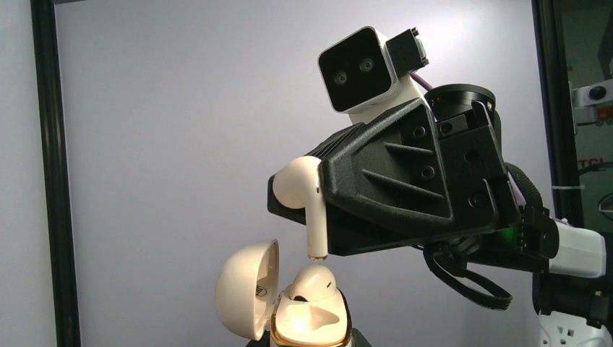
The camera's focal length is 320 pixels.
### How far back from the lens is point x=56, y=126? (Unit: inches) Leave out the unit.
27.0

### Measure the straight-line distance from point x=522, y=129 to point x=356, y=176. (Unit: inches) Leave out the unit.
24.8

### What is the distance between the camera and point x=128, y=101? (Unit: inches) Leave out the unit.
27.0

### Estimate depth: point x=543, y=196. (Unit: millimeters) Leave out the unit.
590

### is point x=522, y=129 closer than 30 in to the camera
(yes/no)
Yes

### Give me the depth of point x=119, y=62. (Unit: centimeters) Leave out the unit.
68.9

